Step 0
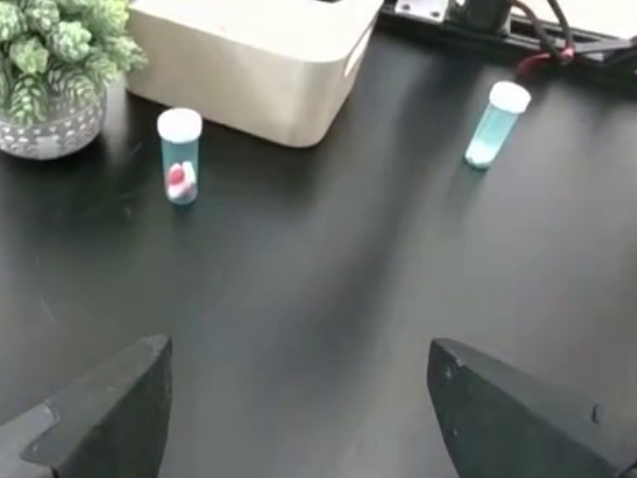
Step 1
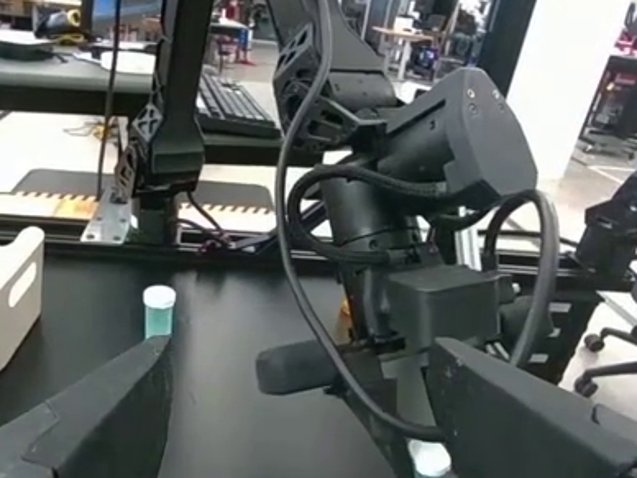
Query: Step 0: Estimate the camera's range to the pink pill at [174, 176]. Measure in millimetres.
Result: around 344 millimetres
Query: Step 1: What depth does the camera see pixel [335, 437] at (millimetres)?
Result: around 410 millimetres
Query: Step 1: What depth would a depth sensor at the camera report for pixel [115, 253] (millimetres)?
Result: around 599 millimetres
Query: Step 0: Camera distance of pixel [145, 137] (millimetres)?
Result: around 400 millimetres
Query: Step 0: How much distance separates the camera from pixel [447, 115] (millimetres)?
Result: around 479 millimetres
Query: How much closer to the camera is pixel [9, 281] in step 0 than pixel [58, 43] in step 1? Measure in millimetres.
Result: 705 millimetres
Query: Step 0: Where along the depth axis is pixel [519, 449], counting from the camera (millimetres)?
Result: around 78 millimetres
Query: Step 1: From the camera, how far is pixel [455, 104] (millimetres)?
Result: around 287 millimetres
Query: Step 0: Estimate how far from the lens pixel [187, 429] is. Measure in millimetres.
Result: around 259 millimetres
